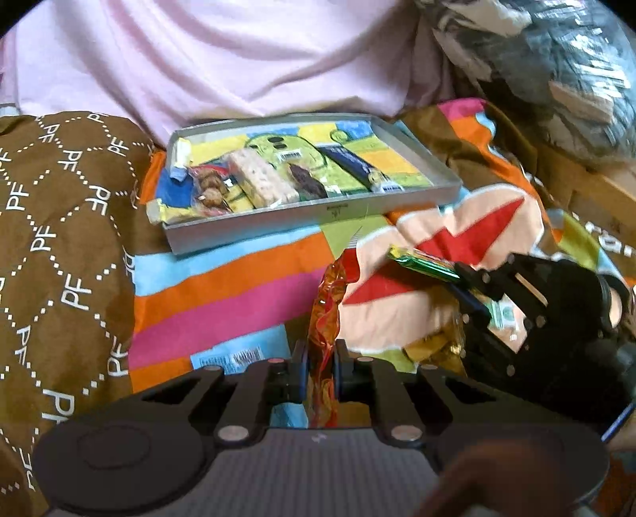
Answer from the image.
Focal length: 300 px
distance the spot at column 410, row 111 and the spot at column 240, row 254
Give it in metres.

0.437

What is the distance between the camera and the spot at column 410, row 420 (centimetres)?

6.3

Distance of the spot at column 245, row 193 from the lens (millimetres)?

318

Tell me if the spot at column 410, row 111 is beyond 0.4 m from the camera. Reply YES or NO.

YES

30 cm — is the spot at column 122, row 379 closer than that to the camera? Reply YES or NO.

YES

